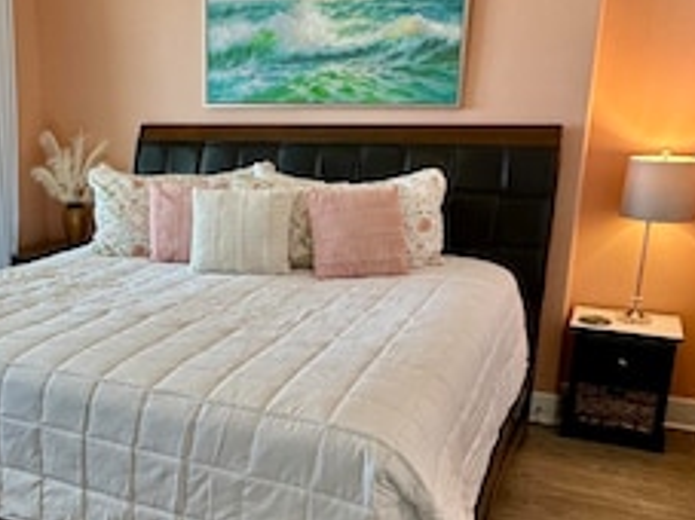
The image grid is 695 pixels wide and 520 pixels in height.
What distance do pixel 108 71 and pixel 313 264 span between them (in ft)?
6.02

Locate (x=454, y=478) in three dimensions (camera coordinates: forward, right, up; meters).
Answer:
(1.90, 0.22, -0.52)

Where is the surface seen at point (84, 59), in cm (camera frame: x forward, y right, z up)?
(404, -147, 111)

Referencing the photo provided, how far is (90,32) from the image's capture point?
399 cm

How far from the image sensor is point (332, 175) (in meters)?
3.63

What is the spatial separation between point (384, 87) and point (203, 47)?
0.92m

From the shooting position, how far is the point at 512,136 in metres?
3.54

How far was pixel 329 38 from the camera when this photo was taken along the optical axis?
3.62 meters

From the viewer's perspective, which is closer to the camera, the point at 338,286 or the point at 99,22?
the point at 338,286

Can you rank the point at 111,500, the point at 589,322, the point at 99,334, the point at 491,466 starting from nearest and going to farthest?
the point at 111,500 < the point at 99,334 < the point at 491,466 < the point at 589,322

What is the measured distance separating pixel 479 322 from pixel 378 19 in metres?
1.65

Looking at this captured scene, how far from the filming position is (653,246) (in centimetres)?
376

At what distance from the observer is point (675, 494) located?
10.4ft

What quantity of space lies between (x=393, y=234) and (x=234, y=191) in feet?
2.09

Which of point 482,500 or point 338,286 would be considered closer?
point 482,500

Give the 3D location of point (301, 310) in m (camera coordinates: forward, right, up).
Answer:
(2.52, -0.17, -0.17)

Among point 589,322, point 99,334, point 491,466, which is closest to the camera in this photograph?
point 99,334

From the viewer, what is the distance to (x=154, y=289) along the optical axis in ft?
8.87

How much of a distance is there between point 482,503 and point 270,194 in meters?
1.37

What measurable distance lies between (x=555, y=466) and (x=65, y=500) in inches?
83.0

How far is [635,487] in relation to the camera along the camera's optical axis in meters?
3.18

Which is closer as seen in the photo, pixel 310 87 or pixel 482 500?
pixel 482 500

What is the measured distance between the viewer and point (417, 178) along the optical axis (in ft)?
10.8
